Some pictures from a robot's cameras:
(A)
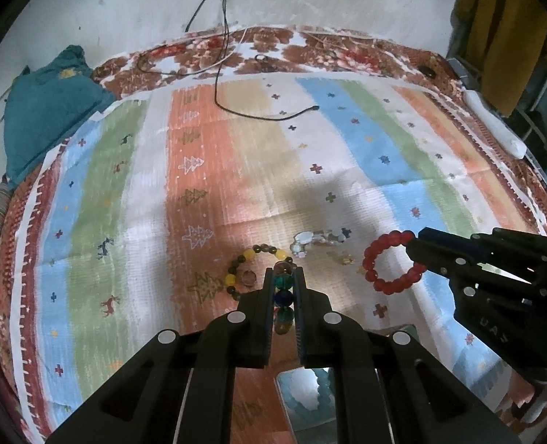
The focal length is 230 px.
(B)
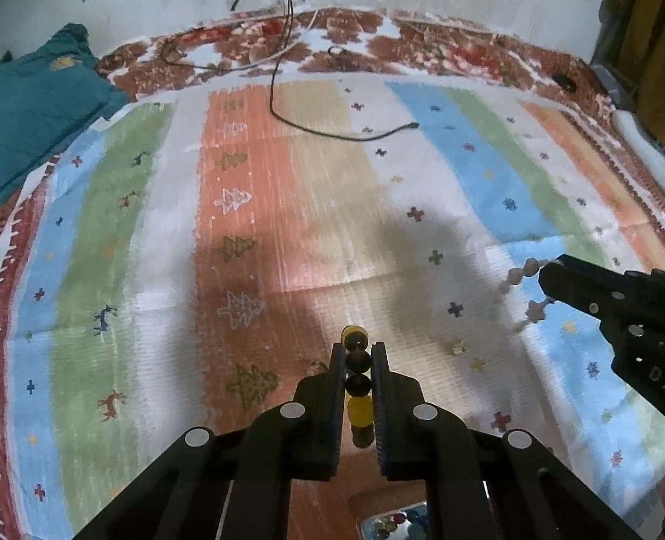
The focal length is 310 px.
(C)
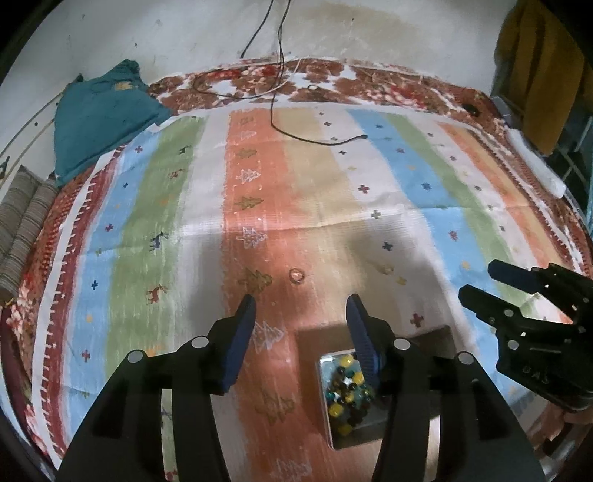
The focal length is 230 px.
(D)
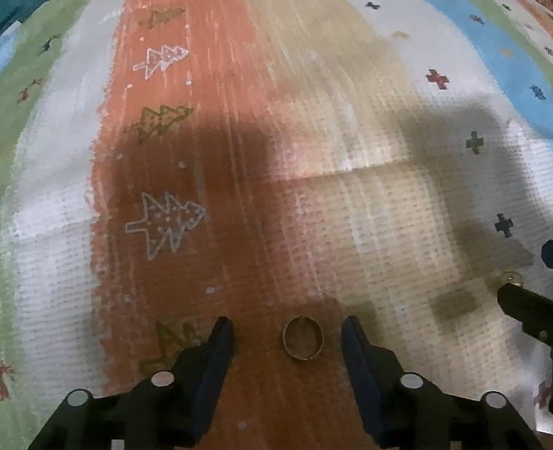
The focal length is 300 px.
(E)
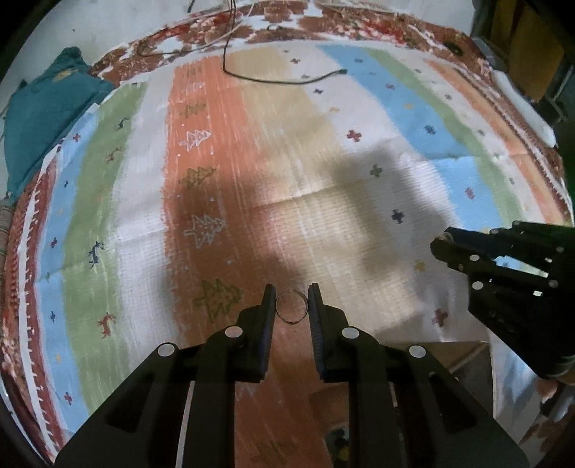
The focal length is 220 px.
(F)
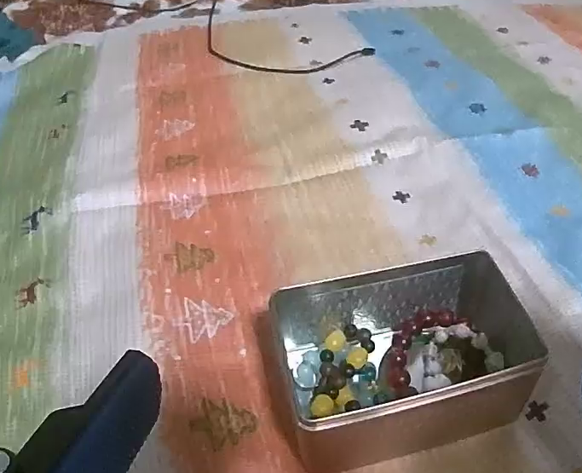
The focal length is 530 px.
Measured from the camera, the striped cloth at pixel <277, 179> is 0.477 meters away.
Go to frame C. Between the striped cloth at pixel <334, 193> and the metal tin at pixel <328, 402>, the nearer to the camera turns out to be the metal tin.
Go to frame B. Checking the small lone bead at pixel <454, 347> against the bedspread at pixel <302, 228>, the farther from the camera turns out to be the bedspread.
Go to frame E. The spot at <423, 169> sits 0.227 meters from the camera.
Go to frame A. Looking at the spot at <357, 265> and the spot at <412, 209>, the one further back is the spot at <412, 209>.
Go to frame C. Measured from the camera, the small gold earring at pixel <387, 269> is 0.291 meters away.
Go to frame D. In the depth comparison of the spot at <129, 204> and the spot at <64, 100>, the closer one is the spot at <129, 204>.
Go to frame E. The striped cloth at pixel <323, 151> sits 0.233 meters from the camera.
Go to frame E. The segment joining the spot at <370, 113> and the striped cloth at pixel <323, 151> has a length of 0.113 meters.
